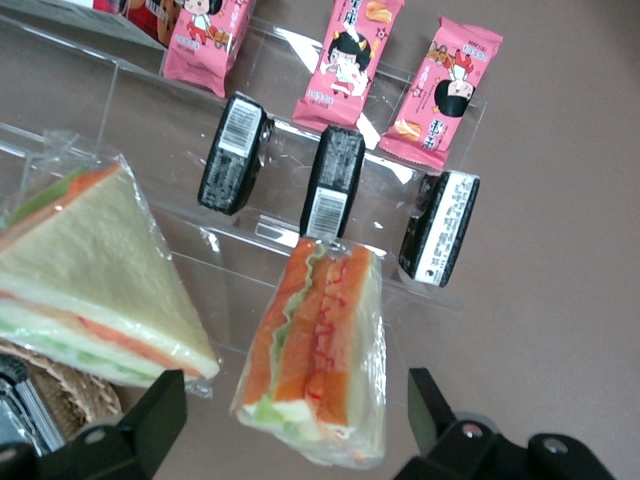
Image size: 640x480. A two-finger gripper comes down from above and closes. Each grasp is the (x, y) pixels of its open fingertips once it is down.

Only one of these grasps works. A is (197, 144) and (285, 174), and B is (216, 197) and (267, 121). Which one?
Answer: A

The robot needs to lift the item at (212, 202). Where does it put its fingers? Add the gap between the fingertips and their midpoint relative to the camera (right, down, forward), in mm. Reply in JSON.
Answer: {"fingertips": [[207, 146], [275, 172]], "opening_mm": 51, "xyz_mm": [-58, -57, 269]}

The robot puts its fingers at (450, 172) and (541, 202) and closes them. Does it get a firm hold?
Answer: No

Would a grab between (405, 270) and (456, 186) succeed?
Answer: No

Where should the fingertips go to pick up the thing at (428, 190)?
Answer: [[394, 221], [465, 240]]

